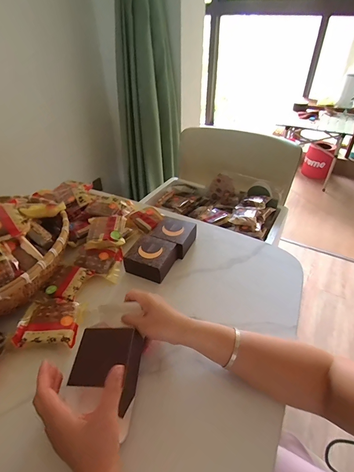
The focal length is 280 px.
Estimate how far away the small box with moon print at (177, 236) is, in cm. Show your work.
Opposite edges: (162, 220), (191, 245)
True size ~ 9.3 cm
Size in the image = sqrt((191 - 162)**2 + (245 - 220)**2) = 38 px
Depth = focal length * true size / size in the image = 280 * 9.3 / 38 = 68.5 cm
